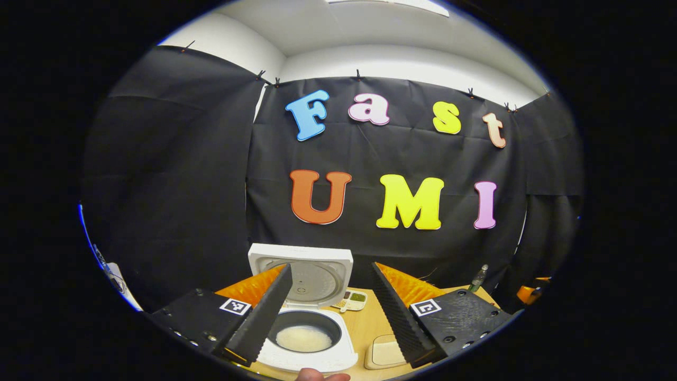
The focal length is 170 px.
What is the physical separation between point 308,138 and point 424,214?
2.396ft

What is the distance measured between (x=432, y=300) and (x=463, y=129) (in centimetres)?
99.5

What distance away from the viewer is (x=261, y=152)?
0.84 m

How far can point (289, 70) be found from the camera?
2.893 ft

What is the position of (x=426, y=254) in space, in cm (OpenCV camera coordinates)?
(43.7, 34.2, 70.1)

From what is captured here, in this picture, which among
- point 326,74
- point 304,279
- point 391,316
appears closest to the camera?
point 391,316

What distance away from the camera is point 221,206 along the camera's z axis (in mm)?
703

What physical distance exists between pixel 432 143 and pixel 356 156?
0.40 m

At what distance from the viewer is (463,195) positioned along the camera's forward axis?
673mm

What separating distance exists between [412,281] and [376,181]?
0.71m

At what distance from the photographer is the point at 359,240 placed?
0.78 meters

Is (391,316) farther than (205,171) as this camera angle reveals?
No

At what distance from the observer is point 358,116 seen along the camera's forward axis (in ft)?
2.60

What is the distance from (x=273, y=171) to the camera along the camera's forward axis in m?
0.84

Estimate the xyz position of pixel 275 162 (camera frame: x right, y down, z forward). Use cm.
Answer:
(-33.2, -18.5, 84.8)

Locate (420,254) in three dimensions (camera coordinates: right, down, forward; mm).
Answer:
(408, 345, 710)

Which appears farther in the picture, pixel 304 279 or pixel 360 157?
pixel 360 157

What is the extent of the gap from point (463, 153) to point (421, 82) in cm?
54.4

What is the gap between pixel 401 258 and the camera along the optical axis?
0.73 metres

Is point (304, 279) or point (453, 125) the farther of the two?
point (453, 125)

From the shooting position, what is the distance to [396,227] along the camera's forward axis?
75.4 cm

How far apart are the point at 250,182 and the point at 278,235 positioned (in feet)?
1.18

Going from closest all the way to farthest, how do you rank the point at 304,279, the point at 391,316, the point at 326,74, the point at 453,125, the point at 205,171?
the point at 391,316
the point at 304,279
the point at 205,171
the point at 453,125
the point at 326,74
